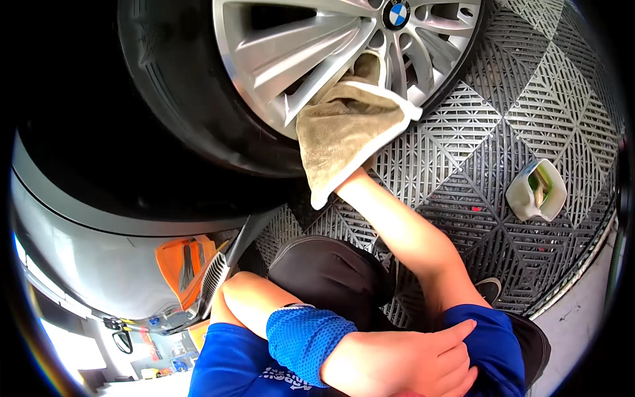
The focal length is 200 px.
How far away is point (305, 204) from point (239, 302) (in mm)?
613

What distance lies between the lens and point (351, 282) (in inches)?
9.49

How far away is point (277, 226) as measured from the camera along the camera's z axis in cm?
92.8

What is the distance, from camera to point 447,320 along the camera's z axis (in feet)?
0.511

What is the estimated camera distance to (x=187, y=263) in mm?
885

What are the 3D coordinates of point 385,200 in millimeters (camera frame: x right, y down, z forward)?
(92, 22, 292)

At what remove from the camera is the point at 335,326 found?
0.134 m

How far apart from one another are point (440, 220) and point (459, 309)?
1.284 feet

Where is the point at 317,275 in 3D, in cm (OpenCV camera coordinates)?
(-0.7, 11.3, 23.8)

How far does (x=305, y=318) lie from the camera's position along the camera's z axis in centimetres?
15.0

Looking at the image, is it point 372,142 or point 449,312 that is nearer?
point 449,312

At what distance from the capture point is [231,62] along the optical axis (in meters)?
0.146

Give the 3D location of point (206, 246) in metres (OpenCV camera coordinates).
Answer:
(-0.604, 0.316, 0.896)

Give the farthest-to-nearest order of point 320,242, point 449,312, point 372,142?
point 320,242 → point 372,142 → point 449,312

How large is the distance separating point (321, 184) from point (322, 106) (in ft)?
0.358

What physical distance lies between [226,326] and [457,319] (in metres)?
0.279

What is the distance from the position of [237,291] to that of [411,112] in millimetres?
338

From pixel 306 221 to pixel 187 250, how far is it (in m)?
0.758

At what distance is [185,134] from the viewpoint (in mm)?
172

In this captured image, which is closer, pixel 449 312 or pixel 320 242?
pixel 449 312

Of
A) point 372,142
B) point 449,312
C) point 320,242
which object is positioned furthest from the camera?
point 320,242

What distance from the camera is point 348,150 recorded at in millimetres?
255
